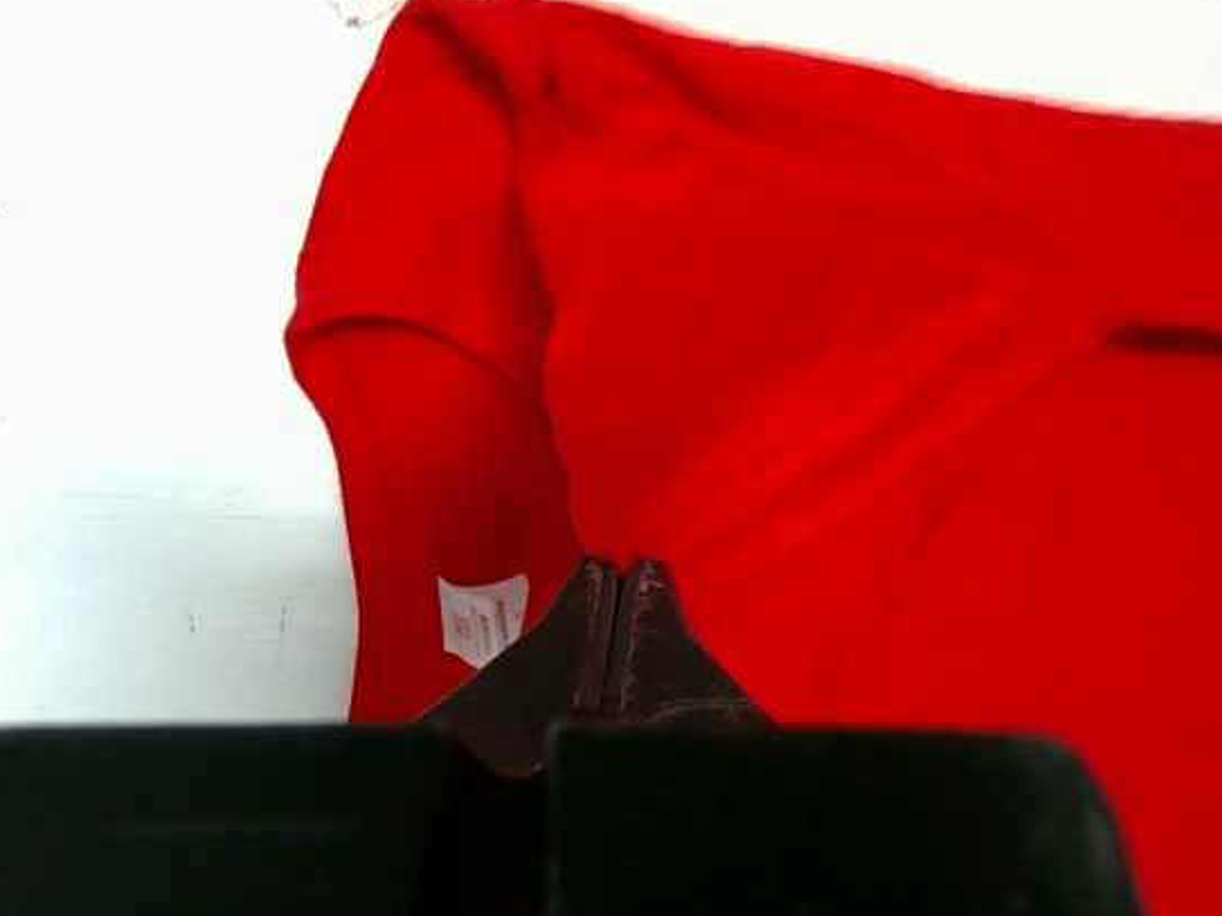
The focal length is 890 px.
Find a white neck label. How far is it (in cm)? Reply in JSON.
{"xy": [482, 617], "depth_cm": 26.2}
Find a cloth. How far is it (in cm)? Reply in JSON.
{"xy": [856, 381], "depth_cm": 25.7}
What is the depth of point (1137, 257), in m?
0.302
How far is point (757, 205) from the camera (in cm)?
26.5
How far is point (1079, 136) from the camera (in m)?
0.304
